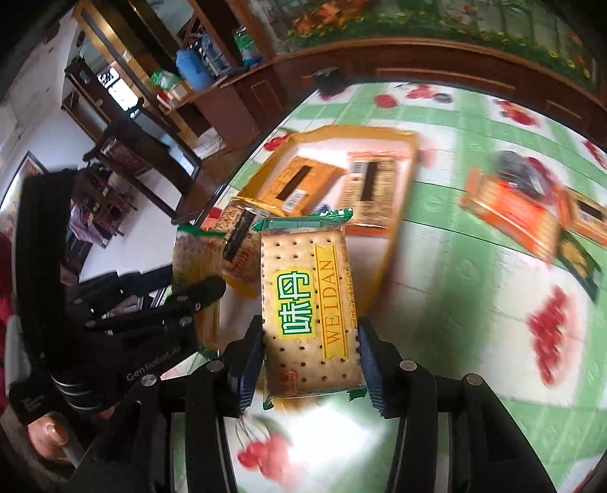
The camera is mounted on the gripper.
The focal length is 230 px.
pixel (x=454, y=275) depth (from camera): 17.3 centimeters
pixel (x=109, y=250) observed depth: 214.5 centimeters
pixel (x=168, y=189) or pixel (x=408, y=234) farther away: Pixel (x=168, y=189)
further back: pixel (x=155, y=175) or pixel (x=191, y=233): Pixel (x=155, y=175)
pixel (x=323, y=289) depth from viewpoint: 11.6 centimeters
